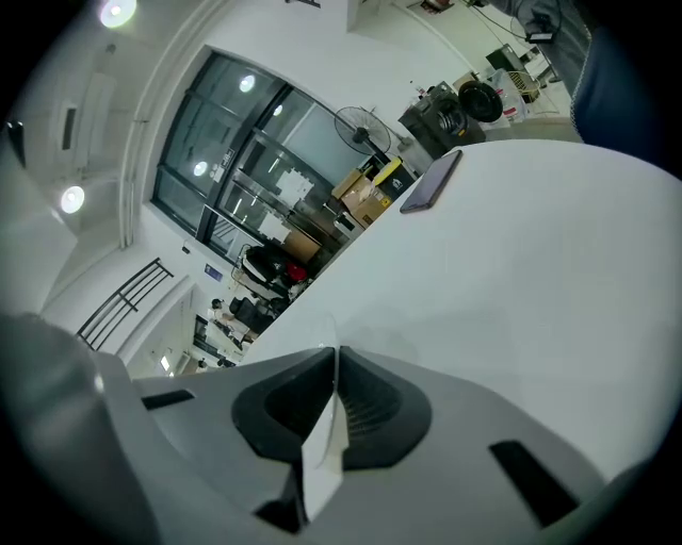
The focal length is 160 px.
distance from camera to the spot at (x=441, y=174) (m)? Number only.
0.23
Which is more close to camera, the spot at (x=437, y=298) or the spot at (x=227, y=225)?
spot at (x=437, y=298)
Which is closer: the spot at (x=371, y=147), the spot at (x=410, y=315)?
spot at (x=410, y=315)
what depth is the spot at (x=223, y=168) at
Use m. Number only.
2.21
